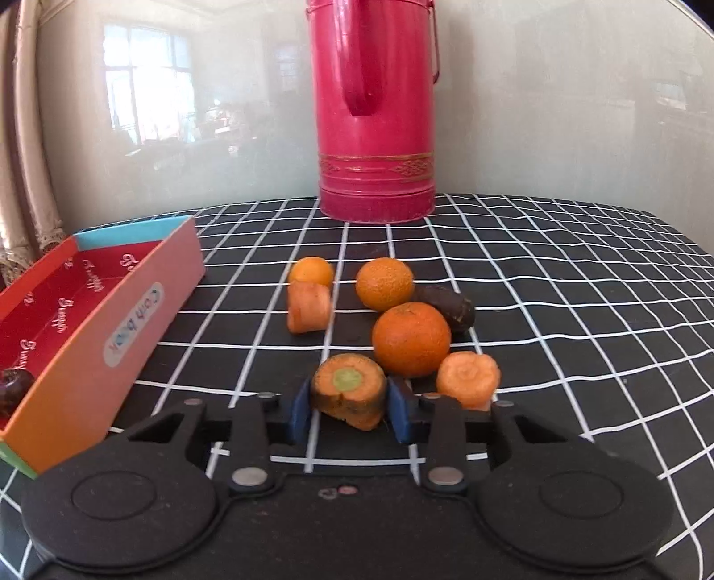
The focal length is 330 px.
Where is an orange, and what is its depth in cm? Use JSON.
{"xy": [410, 337], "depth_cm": 15.7}
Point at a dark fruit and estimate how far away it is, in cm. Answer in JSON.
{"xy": [457, 308], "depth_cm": 18.0}
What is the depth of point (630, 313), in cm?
20.0
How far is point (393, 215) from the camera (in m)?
0.356
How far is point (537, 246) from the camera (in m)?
0.300
